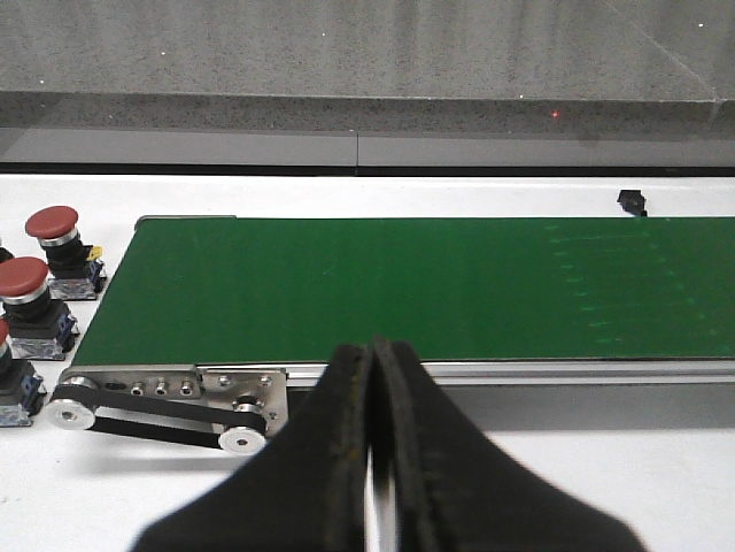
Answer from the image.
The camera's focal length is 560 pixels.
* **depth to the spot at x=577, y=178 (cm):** 64.4
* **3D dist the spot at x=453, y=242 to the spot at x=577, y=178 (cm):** 28.0
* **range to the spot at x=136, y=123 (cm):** 60.0
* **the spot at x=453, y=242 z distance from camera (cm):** 43.6
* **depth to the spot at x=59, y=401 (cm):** 31.4
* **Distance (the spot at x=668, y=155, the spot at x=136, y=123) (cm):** 58.7
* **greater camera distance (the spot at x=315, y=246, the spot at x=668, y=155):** spot at x=668, y=155
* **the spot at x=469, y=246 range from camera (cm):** 43.1
